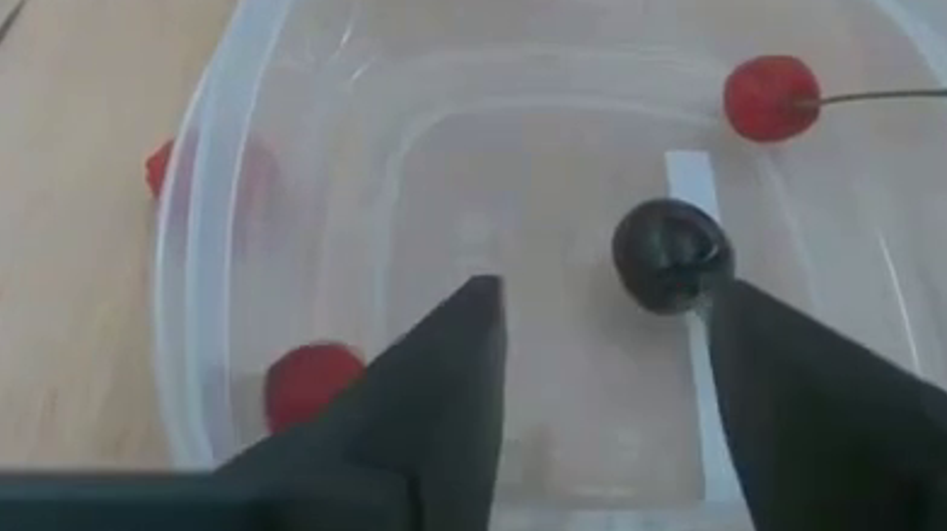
Tell me which way, left or right, the TCP should go for the red berry at pixel (771, 83). -> right
how much further forward from the gripper tips to the red berry at pixel (771, 83)
In inches, please. -> 4.0 in
